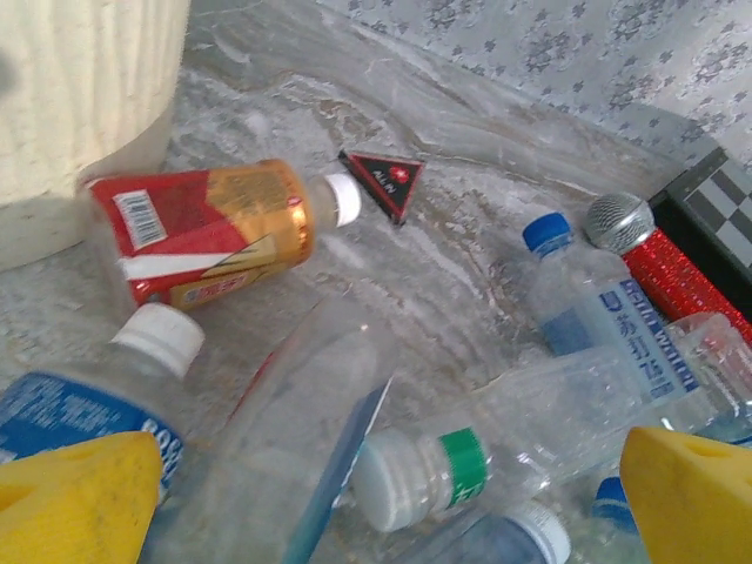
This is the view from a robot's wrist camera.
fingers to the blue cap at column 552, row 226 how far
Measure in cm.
~26.6 centimeters

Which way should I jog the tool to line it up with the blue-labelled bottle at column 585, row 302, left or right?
Right

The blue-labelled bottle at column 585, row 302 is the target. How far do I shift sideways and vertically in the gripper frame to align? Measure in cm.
Right 12.3 centimeters; down 6.3 centimeters

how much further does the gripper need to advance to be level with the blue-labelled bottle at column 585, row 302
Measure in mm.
~185 millimeters

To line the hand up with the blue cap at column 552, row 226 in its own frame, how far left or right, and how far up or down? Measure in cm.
Right 11.5 centimeters; down 3.1 centimeters

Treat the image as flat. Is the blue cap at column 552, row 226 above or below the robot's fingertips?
Above

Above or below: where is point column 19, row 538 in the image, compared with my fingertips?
Below

